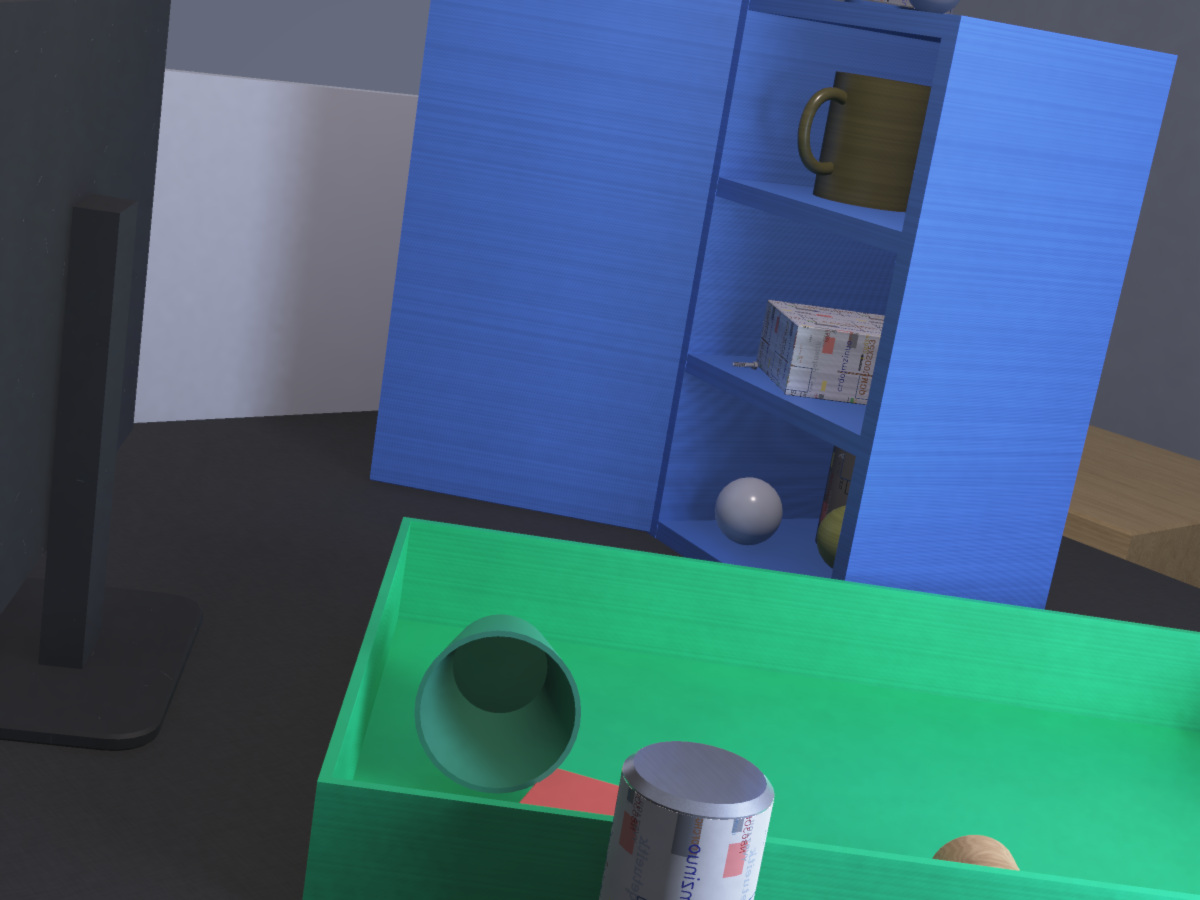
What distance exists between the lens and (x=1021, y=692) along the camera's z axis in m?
1.17

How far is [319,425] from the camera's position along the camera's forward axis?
5.275 ft

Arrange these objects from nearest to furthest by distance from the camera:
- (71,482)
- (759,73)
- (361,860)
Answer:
(361,860)
(71,482)
(759,73)

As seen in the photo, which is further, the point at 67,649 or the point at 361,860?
the point at 67,649

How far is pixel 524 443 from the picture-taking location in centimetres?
142.9

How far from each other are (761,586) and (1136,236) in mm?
3819

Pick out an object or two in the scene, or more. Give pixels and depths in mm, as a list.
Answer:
- ball (748, 511): 1367 mm

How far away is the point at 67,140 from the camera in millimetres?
875

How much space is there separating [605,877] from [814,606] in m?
0.46

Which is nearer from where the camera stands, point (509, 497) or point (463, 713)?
point (463, 713)

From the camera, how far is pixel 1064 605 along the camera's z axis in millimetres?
1428

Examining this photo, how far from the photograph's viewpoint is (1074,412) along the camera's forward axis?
4.170 feet

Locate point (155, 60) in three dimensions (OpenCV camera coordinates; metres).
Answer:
(-0.298, -0.261, 1.114)

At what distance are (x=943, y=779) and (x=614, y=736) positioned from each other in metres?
0.21

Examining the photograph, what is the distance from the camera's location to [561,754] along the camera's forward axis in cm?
88.9

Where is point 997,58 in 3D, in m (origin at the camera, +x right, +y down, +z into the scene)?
(0.271, -0.266, 1.131)

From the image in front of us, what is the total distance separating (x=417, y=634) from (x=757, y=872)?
1.513ft

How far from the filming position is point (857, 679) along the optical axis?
116.6 centimetres
